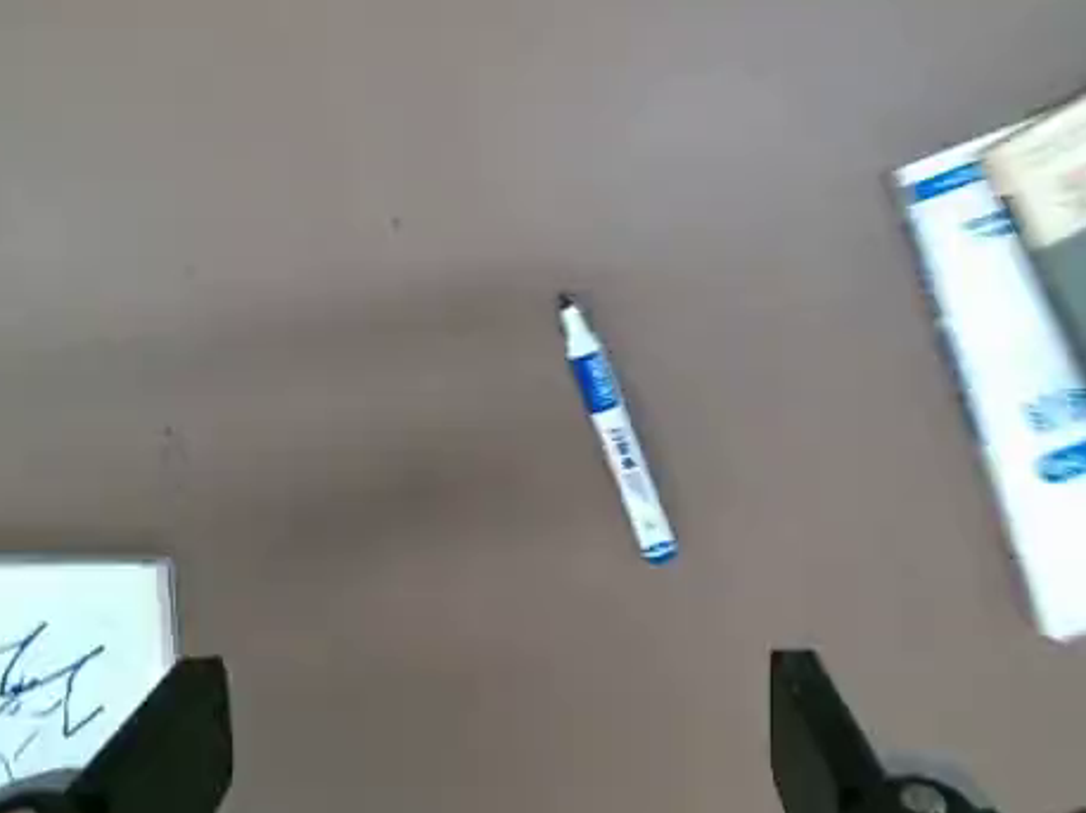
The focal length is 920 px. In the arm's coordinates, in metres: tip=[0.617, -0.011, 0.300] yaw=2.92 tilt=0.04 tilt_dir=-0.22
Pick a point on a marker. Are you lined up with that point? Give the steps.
Marker: at (584, 349)
Going straight down, the gripper lands at: (563, 380)
Error right in the image ≈ 0.010 m
Error up in the image ≈ 0.017 m
Image right, in the arm's axes = (cos(yaw), sin(yaw)) = (cos(2.92), sin(2.92)) = (-0.976, 0.220)
Image up, in the arm's axes = (-sin(yaw), cos(yaw)) = (-0.220, -0.976)
Move = error right × image right + error up × image up = 0.010 × (-0.976, 0.220) + 0.017 × (-0.220, -0.976) = (-0.013, -0.014) m
New position = tip + move = (0.617, -0.011) + (-0.013, -0.014) = (0.604, -0.025) m
Distance to move = √((-0.013)² + (-0.014)²) = 0.019 m
Lined up (within 0.02 m)? 0.019 < 0.02, so yes
